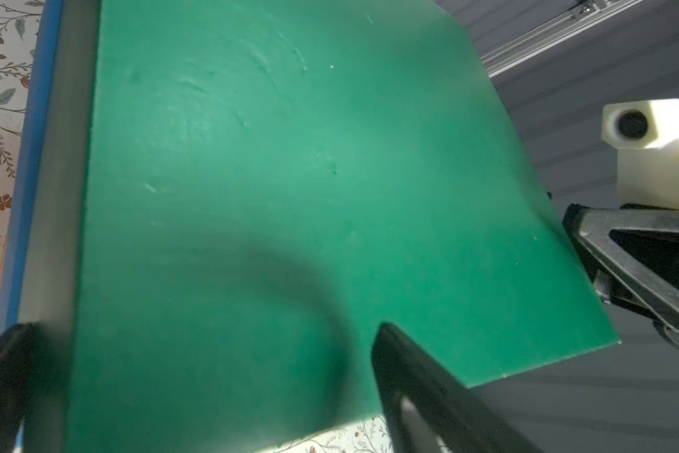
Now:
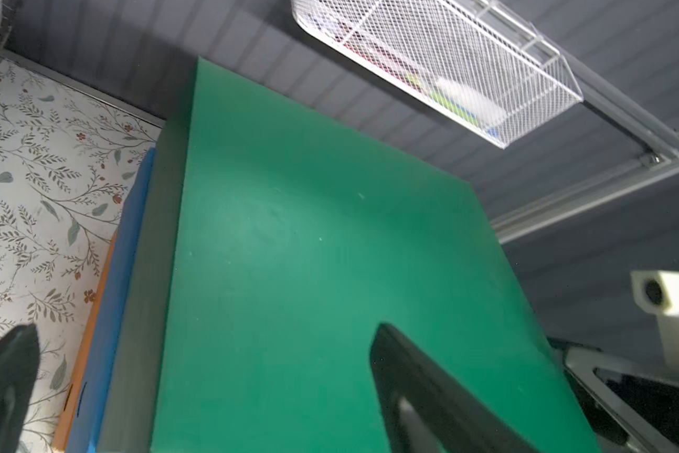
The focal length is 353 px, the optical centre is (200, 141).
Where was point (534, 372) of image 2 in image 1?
[537, 218]
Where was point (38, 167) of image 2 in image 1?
out of view
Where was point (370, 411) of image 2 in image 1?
[419, 305]
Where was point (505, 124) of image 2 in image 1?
out of view
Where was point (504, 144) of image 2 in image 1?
out of view
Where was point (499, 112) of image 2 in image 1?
out of view
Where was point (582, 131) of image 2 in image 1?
out of view
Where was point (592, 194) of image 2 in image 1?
[521, 51]
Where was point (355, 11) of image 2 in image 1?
out of view
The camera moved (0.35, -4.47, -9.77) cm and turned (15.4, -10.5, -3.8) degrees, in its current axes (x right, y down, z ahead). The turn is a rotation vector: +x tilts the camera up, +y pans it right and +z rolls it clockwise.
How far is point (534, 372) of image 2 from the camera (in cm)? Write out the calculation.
Match in image 1: (537, 218)
Lens distortion: small, but non-square pixels can throw off triangulation
Estimated depth: about 26.4 cm
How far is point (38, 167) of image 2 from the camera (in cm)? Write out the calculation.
Match in image 1: out of view, so can't triangulate
Estimated depth: about 56.1 cm
